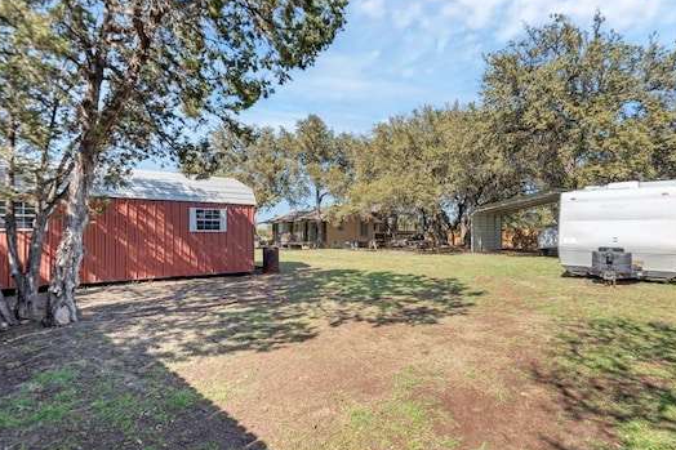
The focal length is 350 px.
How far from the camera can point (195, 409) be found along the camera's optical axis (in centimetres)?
306

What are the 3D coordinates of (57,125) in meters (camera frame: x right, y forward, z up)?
(-5.10, 6.17, 1.80)

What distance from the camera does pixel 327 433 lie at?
272cm

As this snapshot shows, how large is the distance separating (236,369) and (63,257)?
12.4 ft

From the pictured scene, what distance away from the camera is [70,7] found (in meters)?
4.17

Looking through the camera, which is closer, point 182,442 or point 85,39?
point 182,442

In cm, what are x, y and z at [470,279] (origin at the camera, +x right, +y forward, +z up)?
(404, 1073, -166)

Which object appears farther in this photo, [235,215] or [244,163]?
[244,163]

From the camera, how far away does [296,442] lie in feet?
8.54

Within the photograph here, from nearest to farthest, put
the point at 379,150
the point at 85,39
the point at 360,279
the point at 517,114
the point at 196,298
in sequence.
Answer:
1. the point at 85,39
2. the point at 196,298
3. the point at 360,279
4. the point at 517,114
5. the point at 379,150

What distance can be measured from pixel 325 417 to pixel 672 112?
18.8 m

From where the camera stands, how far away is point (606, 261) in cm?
942

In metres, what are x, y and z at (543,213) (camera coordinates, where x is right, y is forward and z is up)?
(17.72, 30.33, 1.00)

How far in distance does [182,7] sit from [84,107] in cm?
226

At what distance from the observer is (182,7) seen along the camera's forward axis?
4919 mm

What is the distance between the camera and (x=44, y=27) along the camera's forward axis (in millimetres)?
3662

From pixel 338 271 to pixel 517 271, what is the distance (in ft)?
20.8

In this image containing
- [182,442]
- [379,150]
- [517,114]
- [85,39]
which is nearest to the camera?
[182,442]

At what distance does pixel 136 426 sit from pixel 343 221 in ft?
82.8

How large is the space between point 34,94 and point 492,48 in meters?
17.9

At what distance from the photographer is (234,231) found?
38.5ft

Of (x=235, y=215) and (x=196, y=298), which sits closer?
(x=196, y=298)

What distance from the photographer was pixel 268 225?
119 ft
